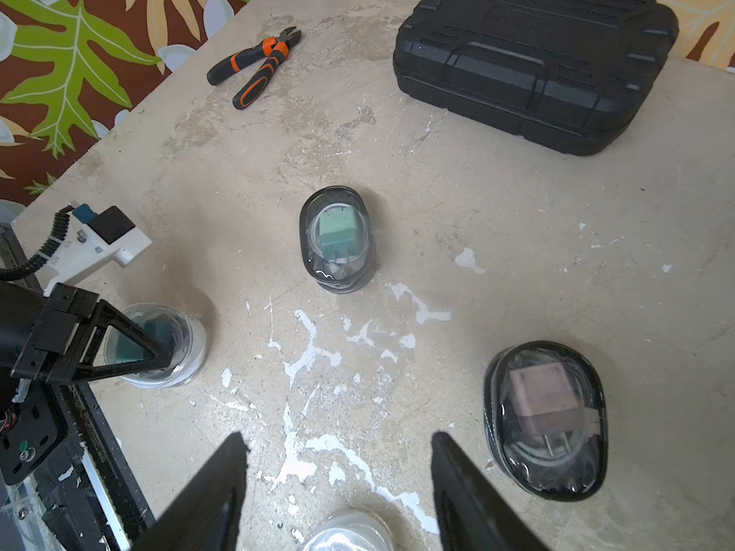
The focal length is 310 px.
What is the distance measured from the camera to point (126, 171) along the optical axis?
0.431 meters

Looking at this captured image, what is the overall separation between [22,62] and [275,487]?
62.3 centimetres

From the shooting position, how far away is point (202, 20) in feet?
1.772

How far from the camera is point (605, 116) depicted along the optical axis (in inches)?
11.68

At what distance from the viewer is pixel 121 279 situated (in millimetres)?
368

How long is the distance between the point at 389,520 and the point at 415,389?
0.100 m

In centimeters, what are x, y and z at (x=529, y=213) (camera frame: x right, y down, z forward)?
(16.3, -5.9, 33.5)

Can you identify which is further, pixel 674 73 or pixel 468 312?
pixel 674 73

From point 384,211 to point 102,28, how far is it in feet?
1.718

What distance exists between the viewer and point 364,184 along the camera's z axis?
0.371 m

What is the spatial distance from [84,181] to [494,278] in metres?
0.592

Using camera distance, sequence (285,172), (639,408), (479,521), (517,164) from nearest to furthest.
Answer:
1. (479,521)
2. (639,408)
3. (517,164)
4. (285,172)

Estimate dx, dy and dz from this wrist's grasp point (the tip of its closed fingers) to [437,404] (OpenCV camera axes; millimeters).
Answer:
(70, 56, 189)

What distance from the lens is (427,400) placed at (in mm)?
285

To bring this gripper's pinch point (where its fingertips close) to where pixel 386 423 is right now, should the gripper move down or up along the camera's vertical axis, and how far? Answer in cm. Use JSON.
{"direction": "down", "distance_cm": 7.4}

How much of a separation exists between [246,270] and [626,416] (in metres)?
0.372

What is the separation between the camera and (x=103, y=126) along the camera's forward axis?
0.501m

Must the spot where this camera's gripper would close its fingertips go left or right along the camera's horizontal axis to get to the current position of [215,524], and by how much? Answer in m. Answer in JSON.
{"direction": "left", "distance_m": 0.027}

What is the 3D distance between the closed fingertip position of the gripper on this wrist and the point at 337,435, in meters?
0.208

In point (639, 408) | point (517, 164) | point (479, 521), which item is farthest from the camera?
point (517, 164)

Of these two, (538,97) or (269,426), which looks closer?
(269,426)

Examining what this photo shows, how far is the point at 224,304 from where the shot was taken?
34.0 centimetres

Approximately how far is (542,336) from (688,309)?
116 millimetres

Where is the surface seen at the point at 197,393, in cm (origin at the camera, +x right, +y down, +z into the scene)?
(-18.0, 11.6, 30.9)

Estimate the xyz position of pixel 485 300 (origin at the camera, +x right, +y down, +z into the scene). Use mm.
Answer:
(111, 23, 310)

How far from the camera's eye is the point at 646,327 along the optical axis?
0.288 metres

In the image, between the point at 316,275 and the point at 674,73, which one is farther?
the point at 674,73
